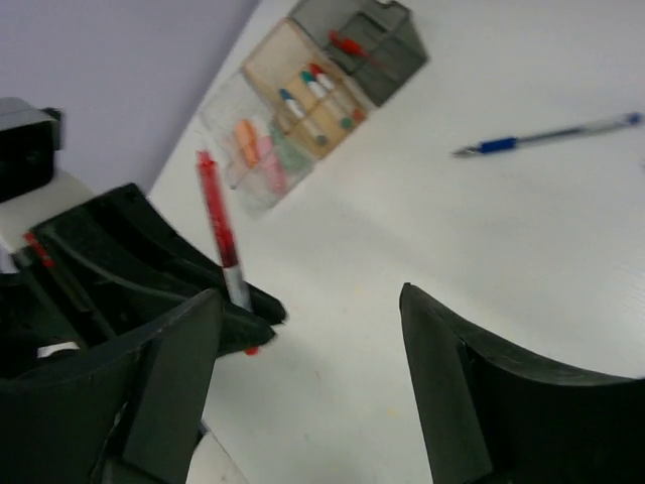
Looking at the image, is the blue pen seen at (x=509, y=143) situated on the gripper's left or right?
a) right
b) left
a
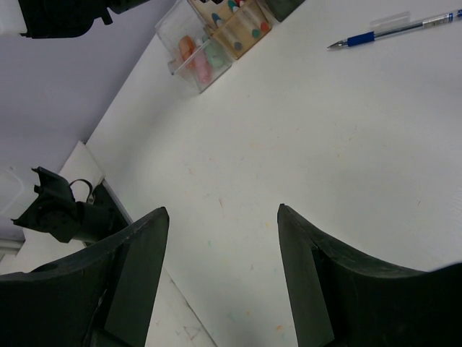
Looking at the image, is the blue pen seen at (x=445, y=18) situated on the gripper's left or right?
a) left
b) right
b
